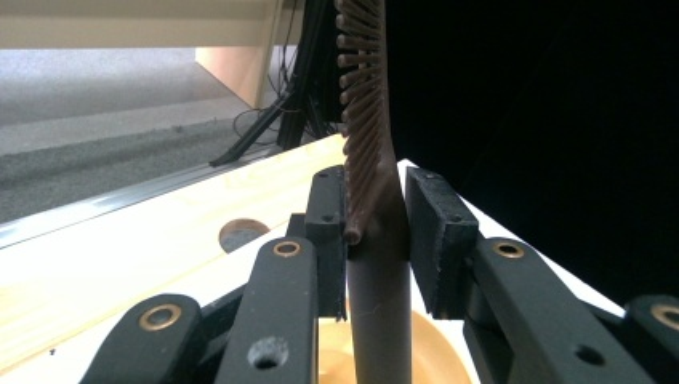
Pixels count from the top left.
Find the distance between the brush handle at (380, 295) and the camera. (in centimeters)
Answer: It's roughly 9.3 centimeters from the lens.
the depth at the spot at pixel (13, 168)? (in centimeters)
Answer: 108.9 centimeters.
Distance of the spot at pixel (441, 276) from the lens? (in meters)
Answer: The camera is 0.080 meters from the spot at pixel (441, 276).
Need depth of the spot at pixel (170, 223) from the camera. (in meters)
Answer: Roughly 0.306 meters from the viewpoint.
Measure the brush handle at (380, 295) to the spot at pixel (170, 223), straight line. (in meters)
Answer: approx 0.267 meters
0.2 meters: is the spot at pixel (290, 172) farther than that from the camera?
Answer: yes
